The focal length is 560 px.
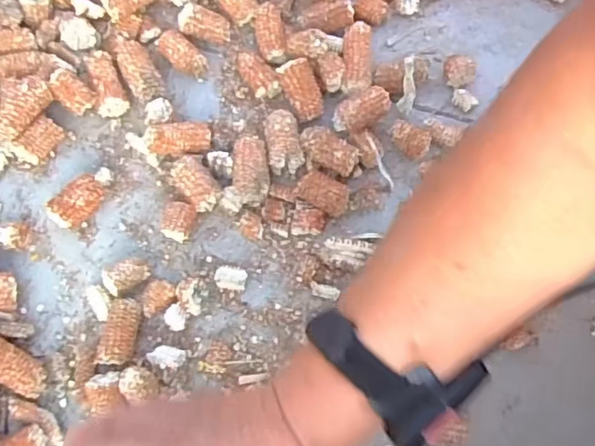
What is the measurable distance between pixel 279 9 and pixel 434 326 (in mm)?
419

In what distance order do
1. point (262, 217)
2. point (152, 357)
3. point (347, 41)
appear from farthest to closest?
1. point (347, 41)
2. point (262, 217)
3. point (152, 357)

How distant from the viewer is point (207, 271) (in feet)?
1.663

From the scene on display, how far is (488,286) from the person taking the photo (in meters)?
0.260

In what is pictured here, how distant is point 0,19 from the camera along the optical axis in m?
0.536

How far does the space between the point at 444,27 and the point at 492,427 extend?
0.411 meters

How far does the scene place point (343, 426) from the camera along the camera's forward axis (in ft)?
0.951

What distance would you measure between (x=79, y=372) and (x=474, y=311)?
335 mm

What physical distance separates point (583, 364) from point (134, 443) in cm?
39.3

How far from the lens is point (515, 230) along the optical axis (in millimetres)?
247

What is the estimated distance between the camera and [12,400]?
0.448 m

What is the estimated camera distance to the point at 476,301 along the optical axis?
0.864 ft

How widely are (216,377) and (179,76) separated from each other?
0.304m

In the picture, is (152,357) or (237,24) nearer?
(152,357)

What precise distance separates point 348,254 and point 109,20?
0.335m

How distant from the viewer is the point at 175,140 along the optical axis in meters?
0.508

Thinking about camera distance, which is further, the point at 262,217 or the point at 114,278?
the point at 262,217

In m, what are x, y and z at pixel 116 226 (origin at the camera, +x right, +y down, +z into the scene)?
(-0.169, 0.004, 0.515)

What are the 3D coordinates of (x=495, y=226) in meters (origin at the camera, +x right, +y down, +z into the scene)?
(0.085, 0.002, 0.248)

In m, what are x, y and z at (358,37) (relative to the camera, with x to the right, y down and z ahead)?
(0.060, -0.186, 0.568)

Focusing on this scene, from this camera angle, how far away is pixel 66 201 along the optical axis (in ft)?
1.597

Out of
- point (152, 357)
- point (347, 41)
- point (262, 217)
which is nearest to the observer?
point (152, 357)
